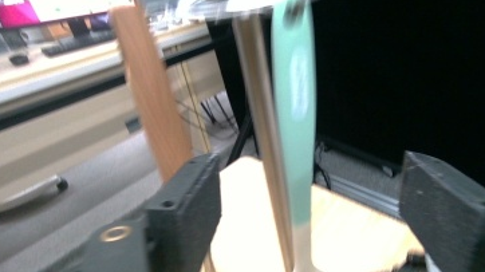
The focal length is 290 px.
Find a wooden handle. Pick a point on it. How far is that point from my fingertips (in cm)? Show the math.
Where the fingertips would meet: at (307, 172), depth ~ 11.2 cm
Wooden handle: at (168, 137), depth ~ 14.1 cm
Forward = object depth - fingertip depth = 14.1 - 11.2 = 2.9 cm
Right of the fingertips ~ -6.5 cm
Down from the fingertips ~ -1.5 cm
Distance = sqrt(forward**2 + right**2 + down**2) = sqrt(2.9**2 + (-6.5)**2 + (-1.5)**2) = 7.3 cm
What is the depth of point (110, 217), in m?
1.423
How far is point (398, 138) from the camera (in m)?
1.261
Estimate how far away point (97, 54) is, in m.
1.215
